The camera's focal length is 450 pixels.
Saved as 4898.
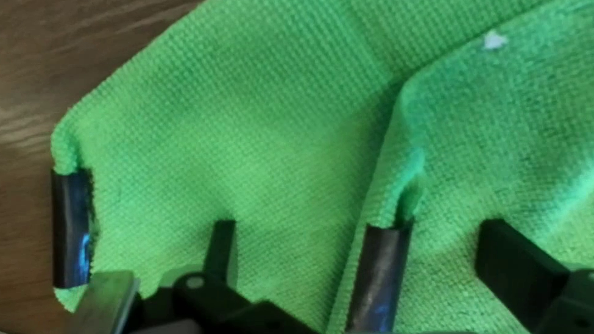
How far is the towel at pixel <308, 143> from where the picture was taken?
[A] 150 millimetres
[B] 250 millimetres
A
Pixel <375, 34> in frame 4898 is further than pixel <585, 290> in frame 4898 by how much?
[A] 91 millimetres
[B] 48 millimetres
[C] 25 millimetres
C
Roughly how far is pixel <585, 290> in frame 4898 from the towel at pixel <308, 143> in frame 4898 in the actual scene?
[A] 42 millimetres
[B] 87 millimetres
B
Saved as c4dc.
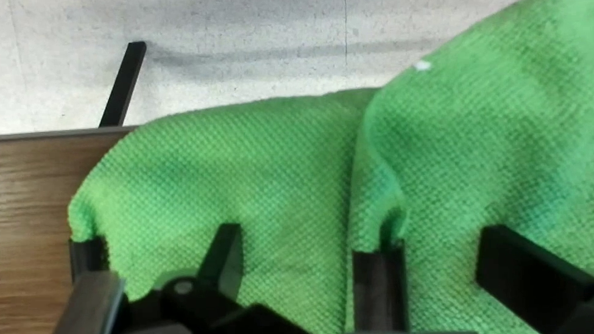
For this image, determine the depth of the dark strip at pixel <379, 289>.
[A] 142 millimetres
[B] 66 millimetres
A
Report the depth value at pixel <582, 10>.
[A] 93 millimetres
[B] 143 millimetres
B
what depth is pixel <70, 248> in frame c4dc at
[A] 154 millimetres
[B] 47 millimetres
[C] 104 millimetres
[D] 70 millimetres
A
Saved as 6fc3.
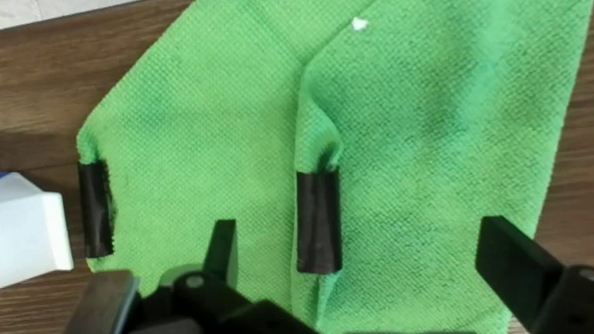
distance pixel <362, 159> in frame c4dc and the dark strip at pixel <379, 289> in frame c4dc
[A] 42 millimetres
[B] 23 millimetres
A
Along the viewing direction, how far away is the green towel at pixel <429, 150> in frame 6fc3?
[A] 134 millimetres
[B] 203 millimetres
B
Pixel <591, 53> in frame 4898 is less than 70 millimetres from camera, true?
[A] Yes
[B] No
B
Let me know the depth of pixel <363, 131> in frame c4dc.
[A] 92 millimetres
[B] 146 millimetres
B
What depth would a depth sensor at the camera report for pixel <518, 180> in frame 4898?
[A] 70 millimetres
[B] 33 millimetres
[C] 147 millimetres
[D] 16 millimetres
C
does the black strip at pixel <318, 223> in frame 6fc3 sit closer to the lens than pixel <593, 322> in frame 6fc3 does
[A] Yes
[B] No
B
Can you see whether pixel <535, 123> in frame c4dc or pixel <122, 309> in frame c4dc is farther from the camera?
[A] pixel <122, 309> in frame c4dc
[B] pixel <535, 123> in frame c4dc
B
